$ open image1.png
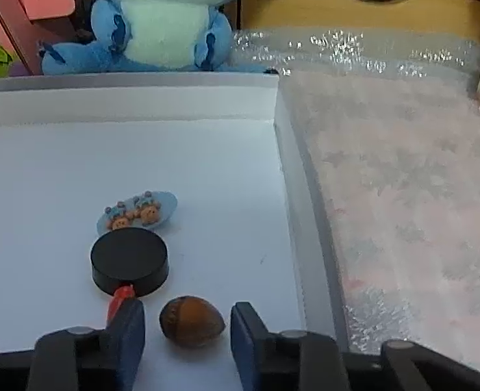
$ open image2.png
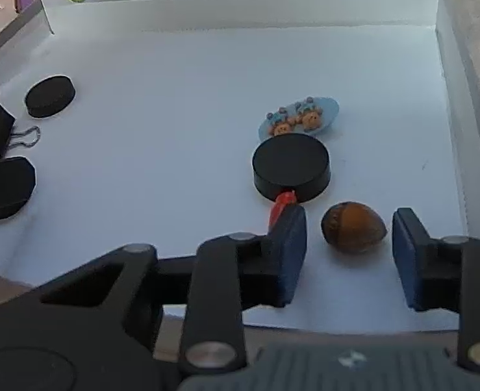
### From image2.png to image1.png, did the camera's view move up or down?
Up

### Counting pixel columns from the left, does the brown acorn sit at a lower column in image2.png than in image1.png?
No

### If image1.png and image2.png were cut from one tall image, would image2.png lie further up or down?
Down

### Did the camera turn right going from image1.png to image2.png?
No

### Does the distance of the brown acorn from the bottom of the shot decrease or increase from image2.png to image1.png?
Decrease

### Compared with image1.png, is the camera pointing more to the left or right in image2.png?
Left

